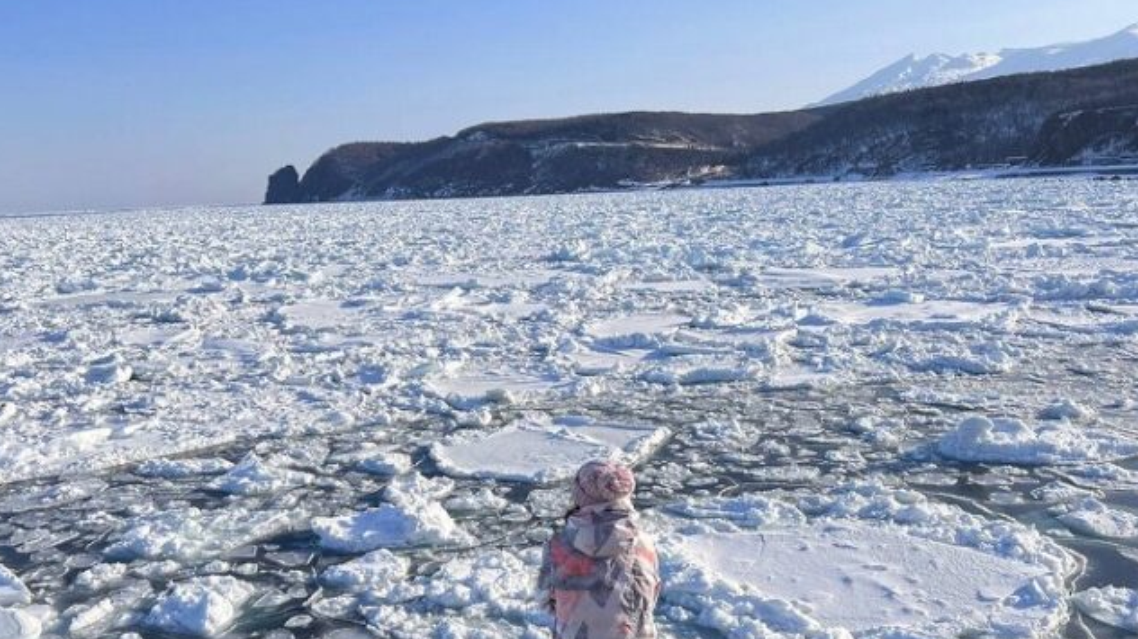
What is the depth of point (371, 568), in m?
4.066
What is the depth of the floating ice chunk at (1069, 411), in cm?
603.1
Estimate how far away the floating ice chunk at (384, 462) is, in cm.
553.1
